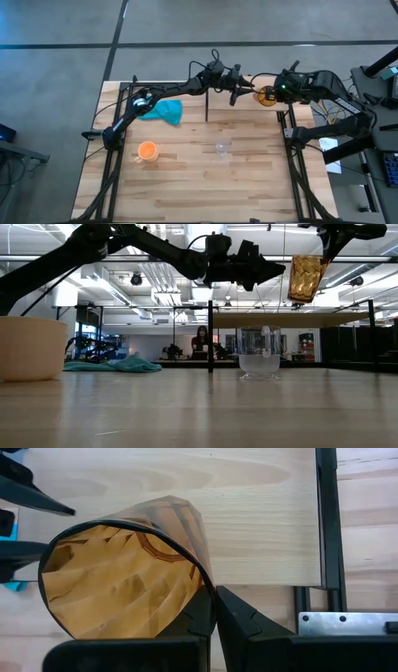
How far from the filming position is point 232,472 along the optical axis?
24.3 centimetres

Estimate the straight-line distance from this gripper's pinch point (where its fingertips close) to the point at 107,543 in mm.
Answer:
76

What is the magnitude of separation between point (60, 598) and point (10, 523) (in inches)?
4.22

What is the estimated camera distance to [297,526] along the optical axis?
0.23 m

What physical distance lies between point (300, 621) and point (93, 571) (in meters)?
0.32

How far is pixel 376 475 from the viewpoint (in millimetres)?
351

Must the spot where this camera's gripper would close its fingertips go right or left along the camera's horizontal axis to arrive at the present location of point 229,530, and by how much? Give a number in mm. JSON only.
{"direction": "right", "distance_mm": 27}

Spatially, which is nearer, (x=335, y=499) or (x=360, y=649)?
(x=360, y=649)

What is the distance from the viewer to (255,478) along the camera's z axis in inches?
9.38

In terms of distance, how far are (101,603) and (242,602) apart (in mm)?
93

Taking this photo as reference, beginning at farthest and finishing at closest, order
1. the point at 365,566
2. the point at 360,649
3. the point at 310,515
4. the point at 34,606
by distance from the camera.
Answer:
the point at 34,606
the point at 365,566
the point at 310,515
the point at 360,649

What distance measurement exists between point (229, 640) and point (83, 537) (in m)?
0.10

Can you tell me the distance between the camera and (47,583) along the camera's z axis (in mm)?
116

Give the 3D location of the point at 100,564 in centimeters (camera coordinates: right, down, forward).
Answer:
(-6.3, 0.4, 13.1)

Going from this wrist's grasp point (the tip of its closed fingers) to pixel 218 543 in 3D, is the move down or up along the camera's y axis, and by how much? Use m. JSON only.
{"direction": "up", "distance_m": 0.038}

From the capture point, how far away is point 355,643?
3.6 cm

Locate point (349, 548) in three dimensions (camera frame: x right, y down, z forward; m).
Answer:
(0.261, -0.020, 0.348)

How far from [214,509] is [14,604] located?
0.52 meters

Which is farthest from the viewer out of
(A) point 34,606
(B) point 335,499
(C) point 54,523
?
(A) point 34,606

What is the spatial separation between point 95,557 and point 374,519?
0.43m

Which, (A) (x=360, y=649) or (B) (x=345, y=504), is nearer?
(A) (x=360, y=649)

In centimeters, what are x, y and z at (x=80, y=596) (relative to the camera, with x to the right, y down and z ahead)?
(-7.4, 2.3, 12.6)

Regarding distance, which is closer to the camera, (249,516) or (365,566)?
(249,516)

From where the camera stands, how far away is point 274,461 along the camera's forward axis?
0.24 metres

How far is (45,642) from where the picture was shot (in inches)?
17.17

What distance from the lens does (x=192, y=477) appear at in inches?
9.92

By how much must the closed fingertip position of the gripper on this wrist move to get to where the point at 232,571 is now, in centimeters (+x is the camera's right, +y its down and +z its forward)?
(2.9, -0.5, 12.5)
